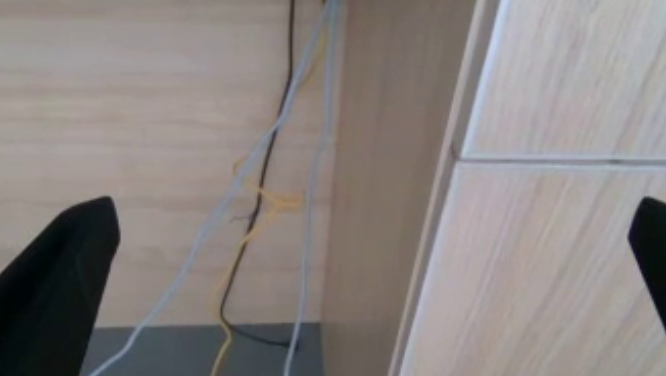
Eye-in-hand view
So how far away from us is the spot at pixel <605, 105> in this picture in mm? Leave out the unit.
362

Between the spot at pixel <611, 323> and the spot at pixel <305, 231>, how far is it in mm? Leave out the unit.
646

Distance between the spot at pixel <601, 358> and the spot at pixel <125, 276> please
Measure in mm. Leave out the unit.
833

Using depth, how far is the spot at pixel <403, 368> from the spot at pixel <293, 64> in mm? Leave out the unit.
488

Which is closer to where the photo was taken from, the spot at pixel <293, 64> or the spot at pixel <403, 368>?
spot at pixel <403, 368>

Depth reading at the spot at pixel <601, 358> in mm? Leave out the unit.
522

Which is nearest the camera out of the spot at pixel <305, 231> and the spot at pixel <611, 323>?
spot at pixel <611, 323>

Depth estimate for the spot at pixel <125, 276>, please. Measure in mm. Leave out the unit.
1145

